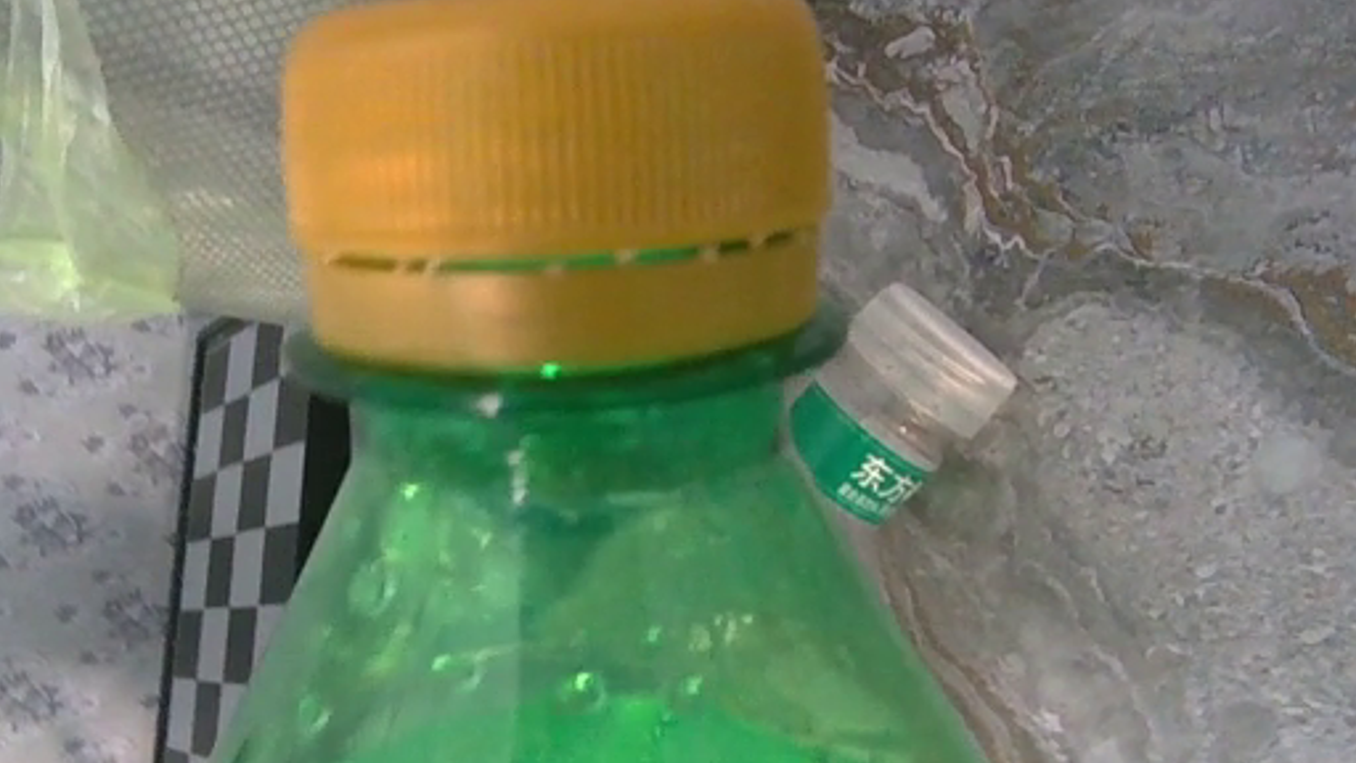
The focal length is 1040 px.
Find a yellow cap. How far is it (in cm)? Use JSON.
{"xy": [573, 176], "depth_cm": 7.0}
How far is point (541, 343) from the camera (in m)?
0.07
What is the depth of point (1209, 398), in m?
0.22
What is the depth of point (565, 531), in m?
0.08
